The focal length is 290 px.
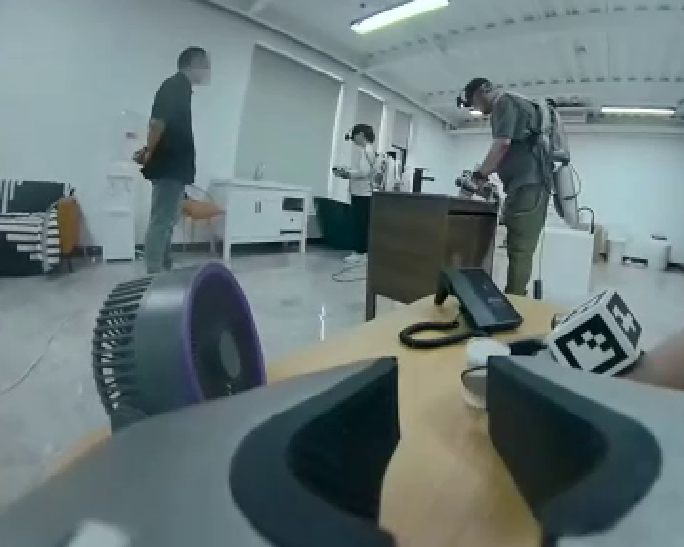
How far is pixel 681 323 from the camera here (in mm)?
1151

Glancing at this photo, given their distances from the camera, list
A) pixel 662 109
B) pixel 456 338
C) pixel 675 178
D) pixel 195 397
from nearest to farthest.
pixel 195 397 < pixel 456 338 < pixel 662 109 < pixel 675 178

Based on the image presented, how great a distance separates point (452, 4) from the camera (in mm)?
1975

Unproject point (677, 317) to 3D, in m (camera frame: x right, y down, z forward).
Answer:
(2.432, 0.503, 1.240)

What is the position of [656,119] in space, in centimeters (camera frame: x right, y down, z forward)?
(486.3, -233.8, 229.2)

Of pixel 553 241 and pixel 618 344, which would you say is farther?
pixel 553 241

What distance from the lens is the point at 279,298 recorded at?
6.704 feet

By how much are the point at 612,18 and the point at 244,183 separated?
159.49 inches

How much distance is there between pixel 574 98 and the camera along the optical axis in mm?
2988

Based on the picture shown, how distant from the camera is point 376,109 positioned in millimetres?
4393

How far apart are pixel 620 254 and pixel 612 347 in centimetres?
532.9

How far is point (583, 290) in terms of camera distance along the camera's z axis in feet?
6.293

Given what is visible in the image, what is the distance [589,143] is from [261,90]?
17.040 feet

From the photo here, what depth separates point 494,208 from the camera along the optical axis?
1.574m

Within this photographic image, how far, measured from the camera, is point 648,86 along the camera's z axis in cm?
184.8

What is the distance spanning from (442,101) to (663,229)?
456.2 cm

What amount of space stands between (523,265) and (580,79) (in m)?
3.757

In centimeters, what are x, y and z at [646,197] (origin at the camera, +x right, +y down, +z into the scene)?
(480.3, -104.4, 278.4)

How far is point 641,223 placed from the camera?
116.81 inches

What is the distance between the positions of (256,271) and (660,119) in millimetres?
6133

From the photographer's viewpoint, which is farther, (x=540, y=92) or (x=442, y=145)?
(x=442, y=145)

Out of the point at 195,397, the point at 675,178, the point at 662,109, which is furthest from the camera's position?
the point at 675,178

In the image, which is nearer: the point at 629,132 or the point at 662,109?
the point at 662,109
